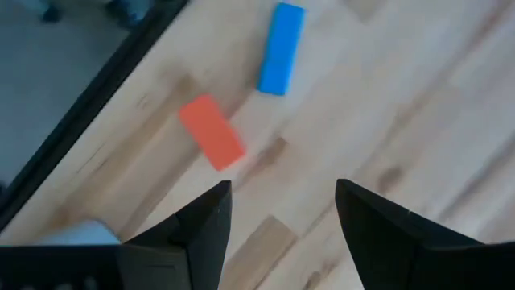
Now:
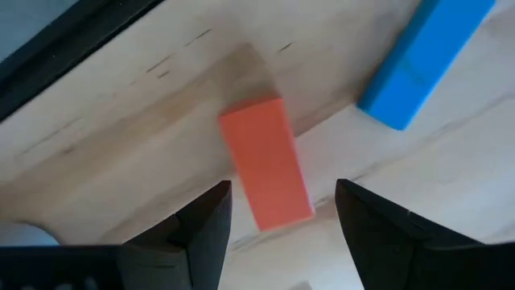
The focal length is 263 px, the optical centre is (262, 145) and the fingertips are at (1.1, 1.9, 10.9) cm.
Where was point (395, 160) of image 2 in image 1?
[293, 115]
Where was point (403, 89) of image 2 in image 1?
[274, 71]
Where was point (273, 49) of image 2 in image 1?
[201, 72]
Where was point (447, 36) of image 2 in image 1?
[287, 36]
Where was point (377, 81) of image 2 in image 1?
[262, 72]
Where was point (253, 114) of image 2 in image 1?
[194, 105]
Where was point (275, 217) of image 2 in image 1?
[224, 161]
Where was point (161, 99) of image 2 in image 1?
[148, 118]
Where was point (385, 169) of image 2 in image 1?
[290, 124]
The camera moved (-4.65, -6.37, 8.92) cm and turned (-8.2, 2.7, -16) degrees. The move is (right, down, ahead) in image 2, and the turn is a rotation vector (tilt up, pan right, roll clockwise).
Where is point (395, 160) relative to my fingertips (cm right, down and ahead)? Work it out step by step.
Match in image 1: (293, 115)
Lens distortion: small
Corrected for the turn = (293, 115) rotated by (8.2, -2.7, 16) degrees = (294, 85)
Disparity in x = 294 − 395 = -101 px
Pixels from centre = 294 − 262 = 32 px
Depth = (focal length × move right − pixels from centre × move ahead) / disparity = (263 × (-4.65) − 32 × 8.92) / (-101) = (-1222.95 − 285.44) / (-101) = -1508.39 / (-101) = 14.9 cm
Right of the camera = (x − centre x) × depth / focal length = (395 − 262) × 14.9 / 263 = 7.5 cm
Down from the camera = (y − centre y) × depth / focal length = (160 − 145) × 14.9 / 263 = 0.8 cm
From the fingertips = (right, down, depth) − fingertips = (7.5, 0.8, 14.9) − (1.1, 1.9, 10.9) = (6.4, -1.1, 4.0) cm
Between the fingers? no
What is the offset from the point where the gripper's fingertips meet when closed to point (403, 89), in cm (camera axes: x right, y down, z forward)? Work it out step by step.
Match in image 1: (274, 71)
Lens distortion: small
Corrected for the turn = (274, 71) rotated by (8.2, -2.7, 16) degrees = (288, 34)
Disparity in x = 288 − 403 = -115 px
Pixels from centre = 288 − 262 = 26 px
Depth = (focal length × move right − pixels from centre × move ahead) / disparity = (263 × (-4.65) − 26 × 8.92) / (-115) = (-1222.95 − 231.92) / (-115) = -1454.87 / (-115) = 12.7 cm
Right of the camera = (x − centre x) × depth / focal length = (403 − 262) × 12.7 / 263 = 6.8 cm
Down from the camera = (y − centre y) × depth / focal length = (89 − 145) × 12.7 / 263 = -2.7 cm
From the fingertips = (right, down, depth) − fingertips = (6.8, -2.7, 12.7) − (1.1, 1.9, 10.9) = (5.7, -4.6, 1.8) cm
Between the fingers? no
